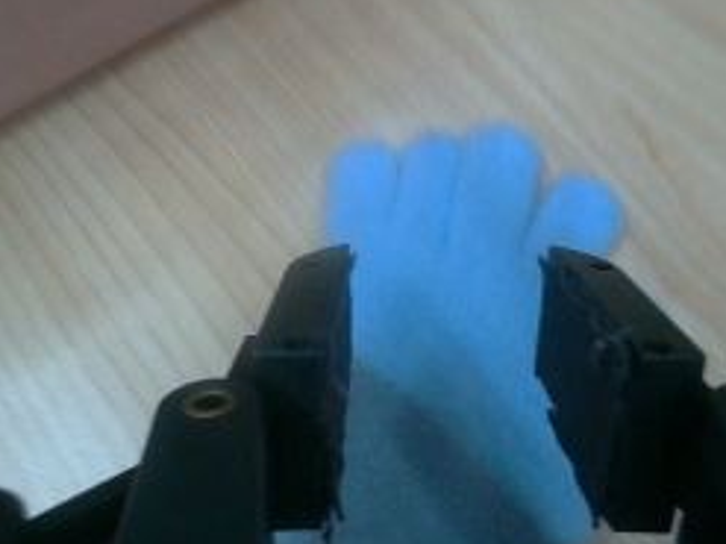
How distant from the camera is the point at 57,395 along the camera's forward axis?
5.88 inches

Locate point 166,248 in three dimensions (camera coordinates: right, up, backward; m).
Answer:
(-0.050, 0.006, -0.163)

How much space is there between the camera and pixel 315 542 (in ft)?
0.368

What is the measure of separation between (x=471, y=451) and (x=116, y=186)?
11.5cm

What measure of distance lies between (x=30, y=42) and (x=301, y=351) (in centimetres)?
13.5

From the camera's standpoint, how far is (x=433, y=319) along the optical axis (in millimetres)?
138

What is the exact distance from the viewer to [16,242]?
0.166 metres

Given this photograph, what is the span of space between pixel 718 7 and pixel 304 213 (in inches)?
5.48

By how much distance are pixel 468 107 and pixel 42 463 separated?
0.137 metres

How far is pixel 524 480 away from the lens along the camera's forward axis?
0.384 ft

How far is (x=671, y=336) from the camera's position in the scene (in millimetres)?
74

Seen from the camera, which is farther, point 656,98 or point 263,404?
point 656,98

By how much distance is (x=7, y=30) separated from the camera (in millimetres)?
157

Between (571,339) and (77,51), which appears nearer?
(571,339)

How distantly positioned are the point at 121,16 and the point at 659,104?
0.488ft

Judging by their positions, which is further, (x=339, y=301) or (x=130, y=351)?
(x=130, y=351)

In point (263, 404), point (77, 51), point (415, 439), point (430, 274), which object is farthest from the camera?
point (77, 51)

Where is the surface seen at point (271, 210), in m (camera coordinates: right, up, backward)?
(-0.023, 0.016, -0.166)

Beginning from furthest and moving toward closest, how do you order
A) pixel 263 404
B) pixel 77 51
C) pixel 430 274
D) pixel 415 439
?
pixel 77 51 > pixel 430 274 > pixel 415 439 > pixel 263 404

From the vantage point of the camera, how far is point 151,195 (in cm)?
17.0

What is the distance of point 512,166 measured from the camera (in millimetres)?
163

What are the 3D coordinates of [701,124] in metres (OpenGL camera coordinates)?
(0.092, 0.040, -0.170)

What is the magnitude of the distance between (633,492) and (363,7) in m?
0.162
